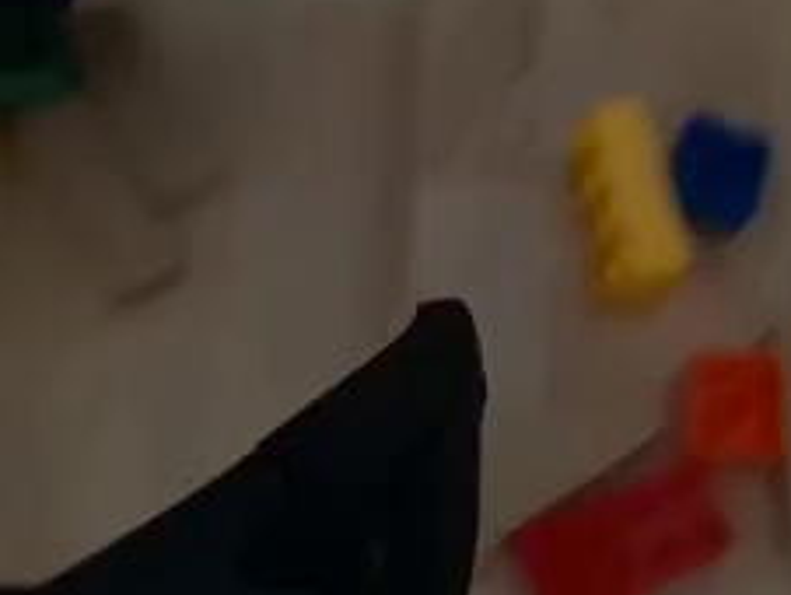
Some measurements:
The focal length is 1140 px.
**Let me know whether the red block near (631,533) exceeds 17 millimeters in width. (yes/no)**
yes

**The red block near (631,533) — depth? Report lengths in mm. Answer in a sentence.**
The distance between the lens and the red block near (631,533) is 345 millimeters.

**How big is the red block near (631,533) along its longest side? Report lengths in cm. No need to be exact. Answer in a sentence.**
A ruler laid along the red block near (631,533) would read about 6 centimeters.

